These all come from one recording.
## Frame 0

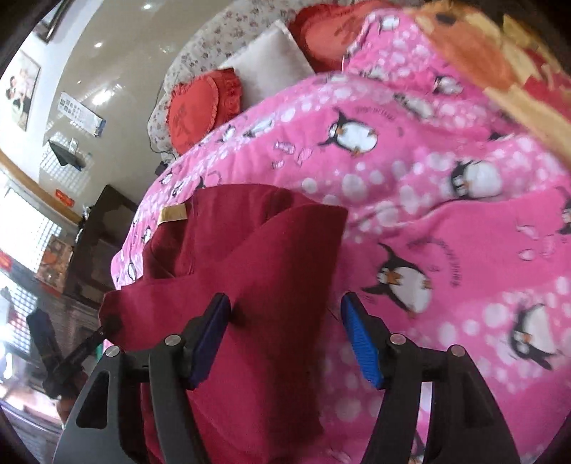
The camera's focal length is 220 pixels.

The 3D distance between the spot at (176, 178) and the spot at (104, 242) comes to 234.7 cm.
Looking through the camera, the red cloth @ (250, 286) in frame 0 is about 12.5 cm away.
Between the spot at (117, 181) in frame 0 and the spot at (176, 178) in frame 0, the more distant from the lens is the spot at (117, 181) in frame 0.
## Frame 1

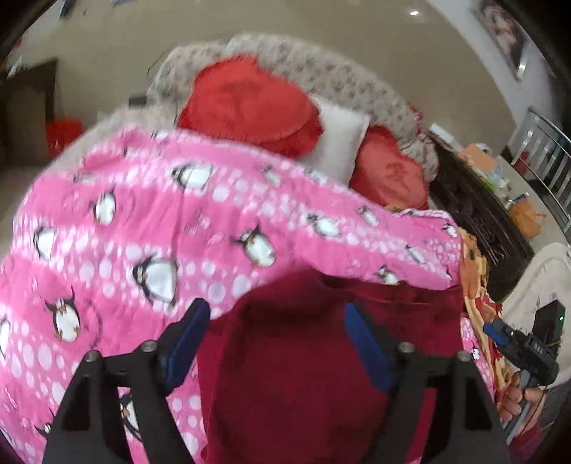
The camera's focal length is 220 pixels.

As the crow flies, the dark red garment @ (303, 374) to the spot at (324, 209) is 24.6 cm.
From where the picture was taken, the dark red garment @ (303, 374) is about 16.1 cm away.
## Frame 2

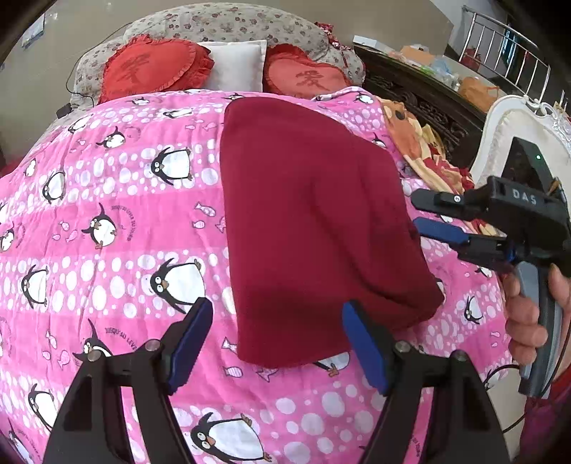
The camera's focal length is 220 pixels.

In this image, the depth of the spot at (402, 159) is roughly 43.3 cm.
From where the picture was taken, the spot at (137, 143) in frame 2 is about 22.1 cm away.
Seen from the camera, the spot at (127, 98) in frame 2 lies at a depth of 28.2 cm.
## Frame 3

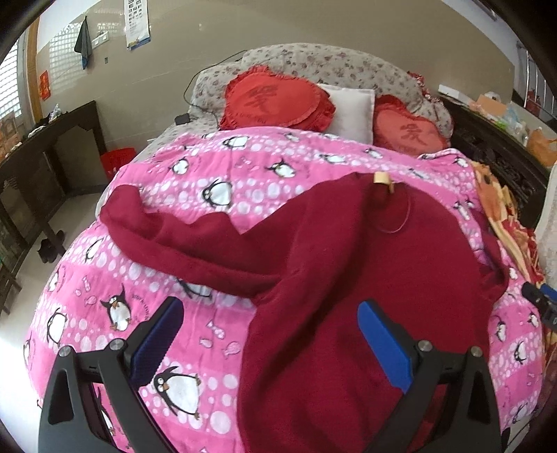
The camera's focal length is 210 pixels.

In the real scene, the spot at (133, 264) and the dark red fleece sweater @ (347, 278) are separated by 27.1 cm, point to point.
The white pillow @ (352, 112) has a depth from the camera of 66.4 cm.
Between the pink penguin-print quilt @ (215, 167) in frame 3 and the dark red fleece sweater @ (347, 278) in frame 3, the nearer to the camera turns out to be the dark red fleece sweater.
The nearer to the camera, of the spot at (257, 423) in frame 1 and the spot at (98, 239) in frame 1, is the spot at (257, 423) in frame 1.
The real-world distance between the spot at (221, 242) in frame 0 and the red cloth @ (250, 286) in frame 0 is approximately 7.5 cm.
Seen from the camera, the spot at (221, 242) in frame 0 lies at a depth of 18.6 cm.
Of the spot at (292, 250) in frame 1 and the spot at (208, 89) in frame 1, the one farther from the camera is the spot at (208, 89) in frame 1.
